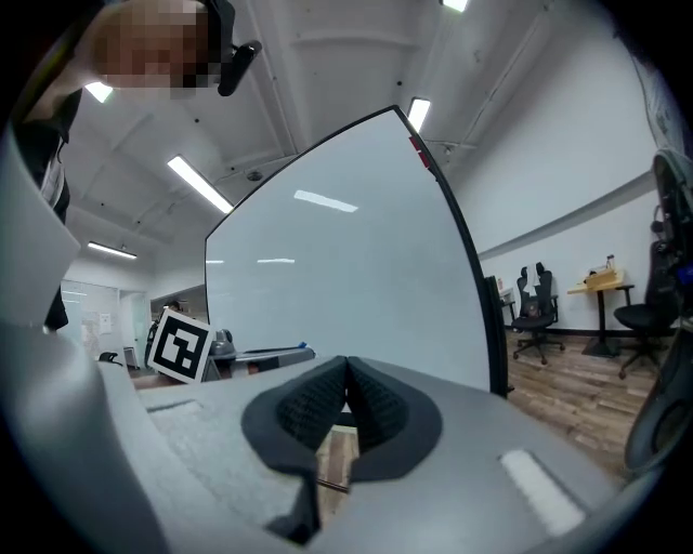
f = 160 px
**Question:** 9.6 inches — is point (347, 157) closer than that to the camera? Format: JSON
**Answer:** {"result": false}

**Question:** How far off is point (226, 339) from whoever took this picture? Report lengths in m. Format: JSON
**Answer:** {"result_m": 0.186}

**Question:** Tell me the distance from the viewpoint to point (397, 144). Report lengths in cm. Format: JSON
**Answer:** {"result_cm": 36.7}

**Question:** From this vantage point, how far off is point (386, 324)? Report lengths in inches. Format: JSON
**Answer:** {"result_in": 14.3}

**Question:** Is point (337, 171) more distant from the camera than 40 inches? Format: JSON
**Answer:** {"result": false}

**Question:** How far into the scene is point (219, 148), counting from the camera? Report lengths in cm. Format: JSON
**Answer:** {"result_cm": 169.0}

